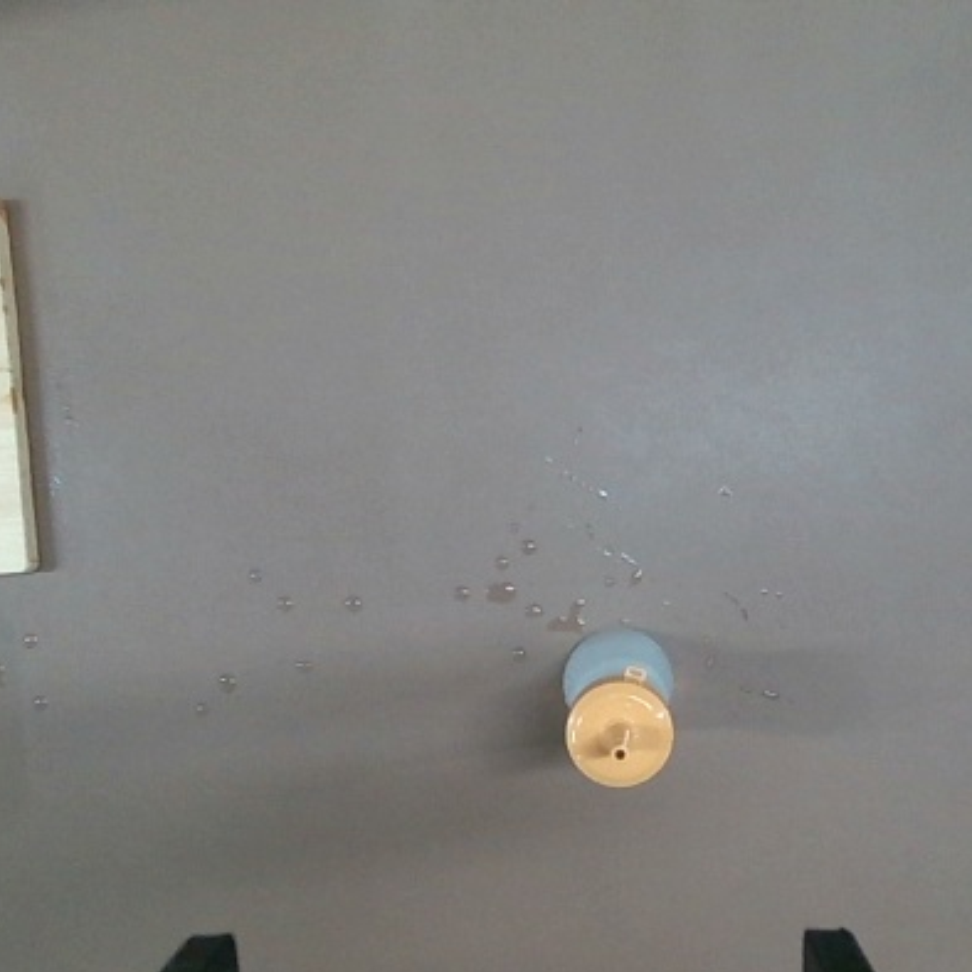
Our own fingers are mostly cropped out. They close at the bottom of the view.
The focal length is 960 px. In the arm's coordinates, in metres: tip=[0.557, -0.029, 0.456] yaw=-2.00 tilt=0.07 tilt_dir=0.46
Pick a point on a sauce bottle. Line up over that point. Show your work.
Sauce bottle: at (617, 714)
Going straight down, the gripper lands at: (601, 638)
Gap right in the picture ≈ 0.011 m
Gap up in the picture ≈ -0.020 m
Picture right, in the arm's axes = (cos(yaw), sin(yaw)) = (cos(-2.00), sin(-2.00)) = (-0.416, -0.909)
Picture up, in the arm's axes = (-sin(yaw), cos(yaw)) = (0.909, -0.416)
Move = gap right * picture right + gap up * picture up = 0.011 * (-0.416, -0.909) + (-0.020) * (0.909, -0.416) = (-0.023, -0.002) m
New position = tip + move = (0.557, -0.029) + (-0.023, -0.002) = (0.534, -0.031) m
Length of the move = sqrt((-0.023)^2 + (-0.002)^2) = 0.023 m
Lined up before moving (within 0.02 m)? 0.023 >= 0.02, so no
